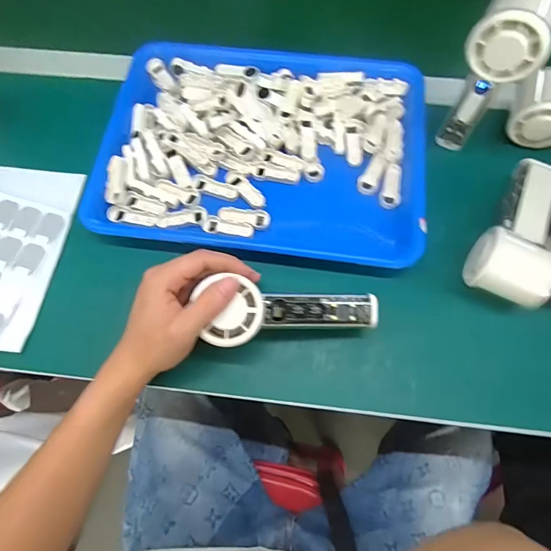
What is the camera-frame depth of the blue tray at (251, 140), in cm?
42.1
